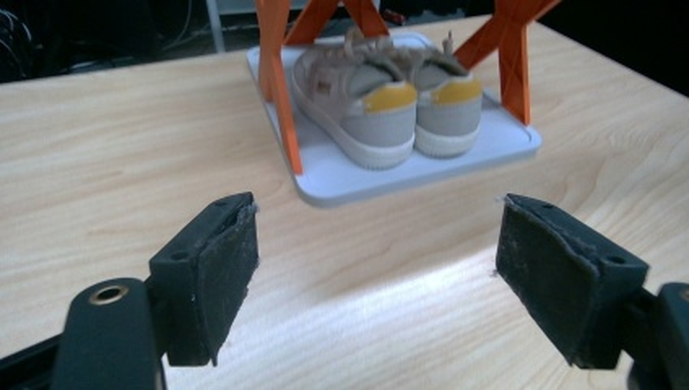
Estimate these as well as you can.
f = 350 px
true distance the sneakers at (390, 98) to pixel (423, 90) - 4.2 cm
pixel (114, 155) z-depth - 30.0 cm
the sneakers at (390, 98) range from camera - 26.1 cm
estimated 3D distance, pixel (434, 166) to pixel (408, 173) - 2.5 cm
